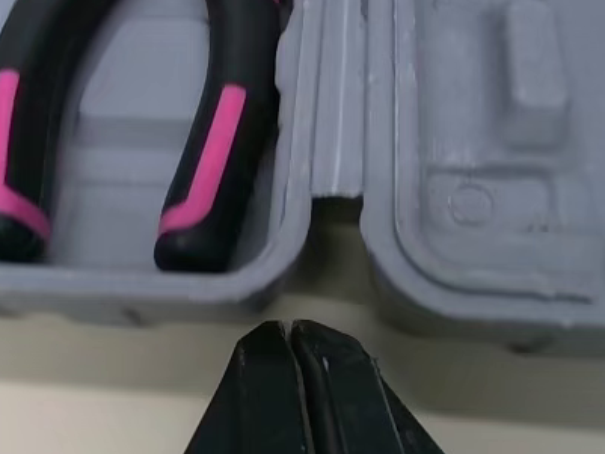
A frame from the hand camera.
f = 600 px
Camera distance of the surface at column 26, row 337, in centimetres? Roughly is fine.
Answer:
The depth is 10cm.
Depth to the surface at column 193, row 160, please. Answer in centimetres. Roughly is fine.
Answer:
It's roughly 10cm from the lens.
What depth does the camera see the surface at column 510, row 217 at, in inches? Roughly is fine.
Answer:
About 4in from the camera.
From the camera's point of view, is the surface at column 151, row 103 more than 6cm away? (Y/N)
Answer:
Y
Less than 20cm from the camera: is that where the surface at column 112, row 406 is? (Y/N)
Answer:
Y
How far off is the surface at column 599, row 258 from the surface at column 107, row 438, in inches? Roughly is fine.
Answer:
Roughly 3in.
